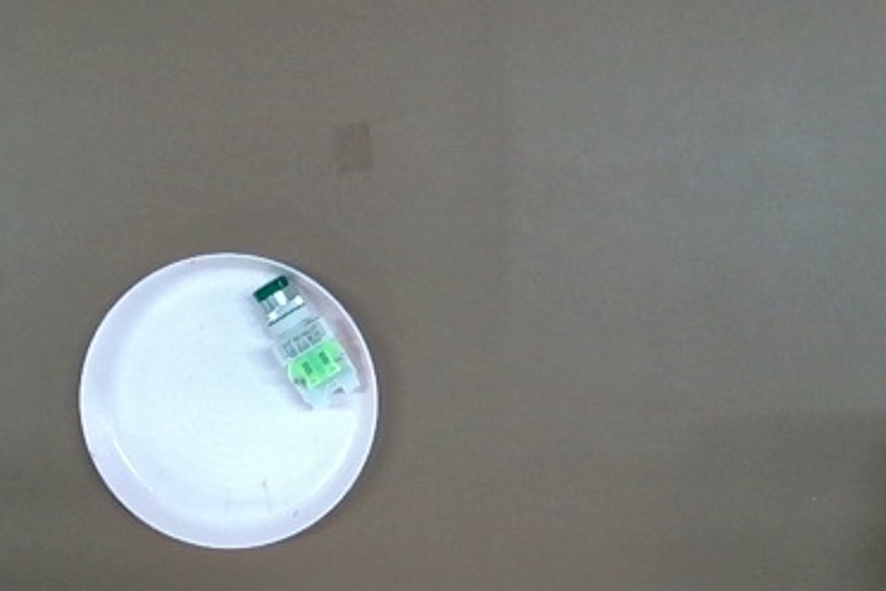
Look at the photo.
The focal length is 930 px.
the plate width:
18.6cm
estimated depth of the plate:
59.2cm
